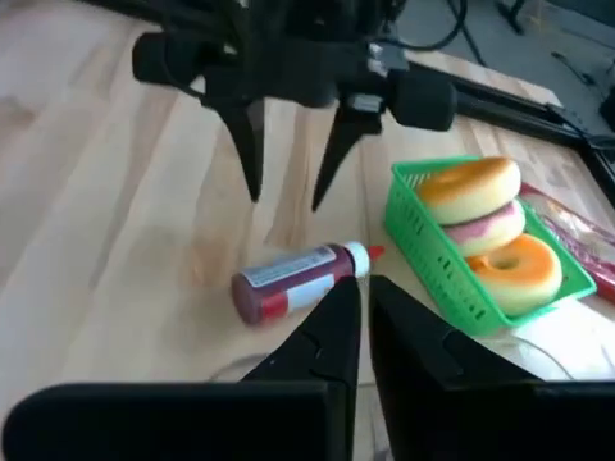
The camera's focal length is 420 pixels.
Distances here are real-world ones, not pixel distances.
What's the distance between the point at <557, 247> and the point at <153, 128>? 35.3 cm
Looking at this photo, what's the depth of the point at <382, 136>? 45.9 cm
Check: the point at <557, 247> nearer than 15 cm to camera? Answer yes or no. no
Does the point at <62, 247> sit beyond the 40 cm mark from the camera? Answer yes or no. no
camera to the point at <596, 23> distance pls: 414.0 cm
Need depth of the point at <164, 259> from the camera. 28.8 cm
